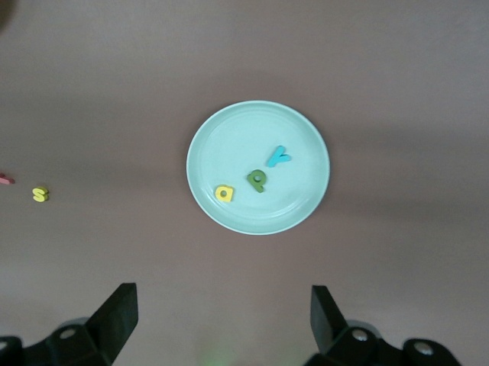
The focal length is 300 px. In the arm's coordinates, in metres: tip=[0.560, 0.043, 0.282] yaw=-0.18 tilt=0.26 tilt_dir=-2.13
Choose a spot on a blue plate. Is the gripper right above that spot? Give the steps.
Blue plate: pixel (250, 136)
Going straight down, the gripper lands at: (255, 156)
Offset right in the picture ≈ -0.007 m
Offset up in the picture ≈ 0.029 m
Picture right, in the arm's axes = (cos(yaw), sin(yaw)) = (cos(-0.18), sin(-0.18)) = (0.984, -0.179)
Picture up, in the arm's axes = (-sin(yaw), cos(yaw)) = (0.179, 0.984)
Move = offset right × picture right + offset up × picture up = -0.007 × (0.984, -0.179) + 0.029 × (0.179, 0.984) = (-0.002, 0.030) m
New position = tip + move = (0.560, 0.043) + (-0.002, 0.030) = (0.558, 0.073) m
Length of the move = √((-0.002)² + 0.030²) = 0.030 m
Lined up (within 0.02 m)? 0.030 ≥ 0.02, so no
